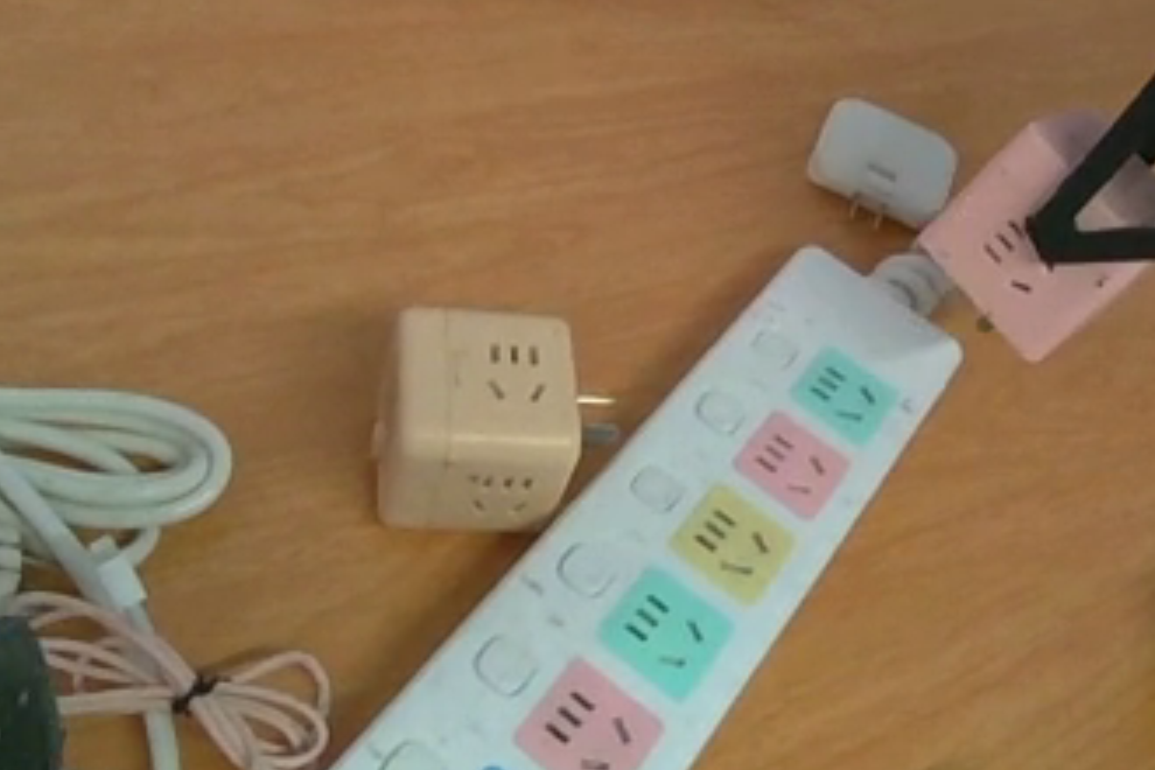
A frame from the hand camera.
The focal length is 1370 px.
Sliding the tan cube plug over to the pink adaptor would move it in the image in this vertical direction: up.
In the frame, the pink adaptor relative to the tan cube plug is on the right.
